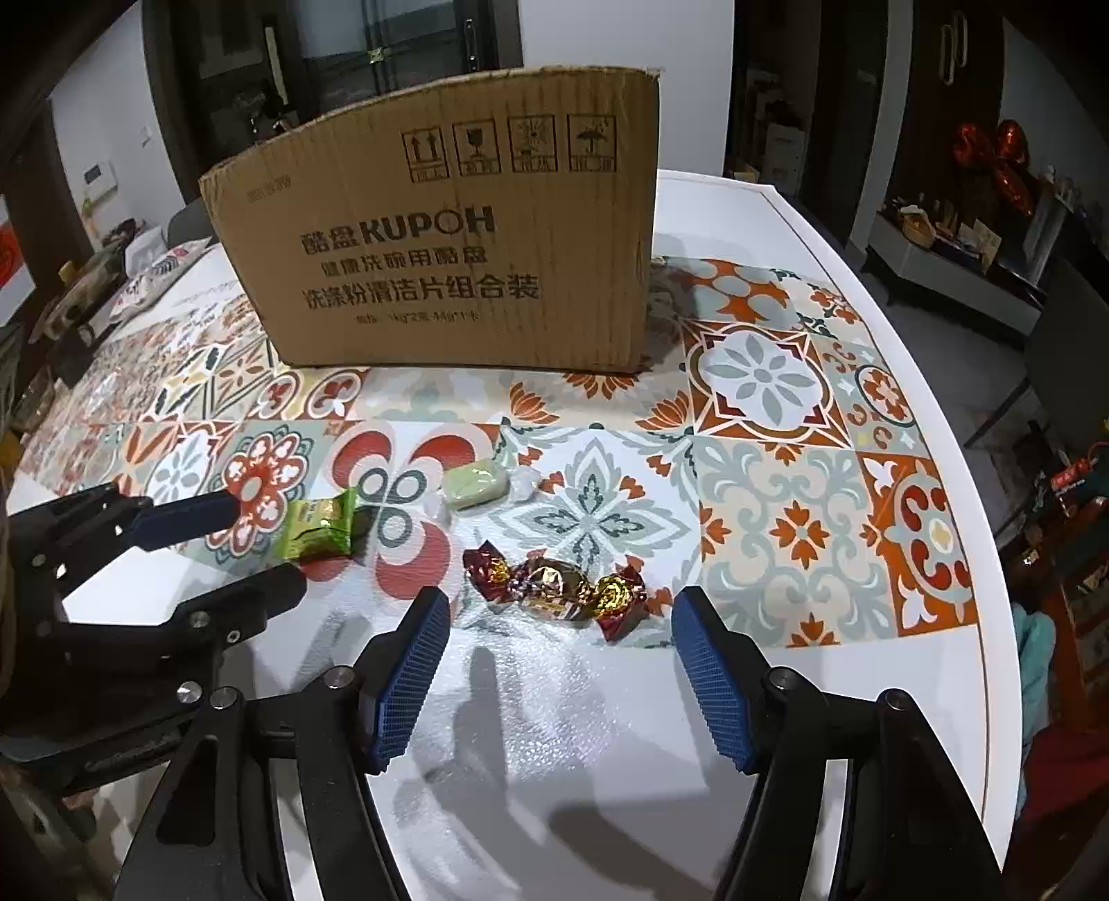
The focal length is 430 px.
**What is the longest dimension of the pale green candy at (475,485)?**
2.8 cm

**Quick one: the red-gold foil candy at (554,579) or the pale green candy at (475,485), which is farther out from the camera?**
the pale green candy

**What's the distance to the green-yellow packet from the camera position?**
16.1 cm

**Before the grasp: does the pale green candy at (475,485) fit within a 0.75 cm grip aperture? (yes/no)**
no

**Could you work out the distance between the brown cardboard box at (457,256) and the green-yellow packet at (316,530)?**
13.4 cm

